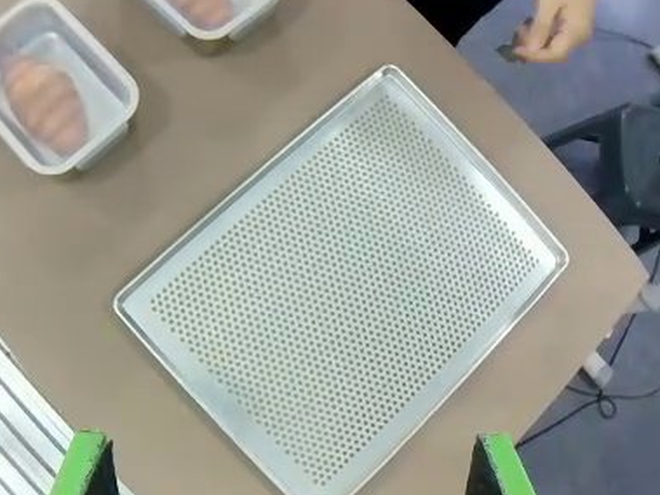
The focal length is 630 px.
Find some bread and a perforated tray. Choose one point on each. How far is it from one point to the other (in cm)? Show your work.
Bread: pixel (42, 96), depth ~ 59.9 cm
Perforated tray: pixel (321, 311), depth ~ 64.2 cm
Gap across the image ~ 36.1 cm
Depth gap = 64.2 - 59.9 = 4.3 cm
Distance = sqrt(gap across the image**2 + depth gap**2) = sqrt(36.1**2 + 4.3**2) = 36.4 cm
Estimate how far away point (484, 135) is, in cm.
69.7
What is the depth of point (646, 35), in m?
1.827
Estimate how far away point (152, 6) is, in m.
0.623
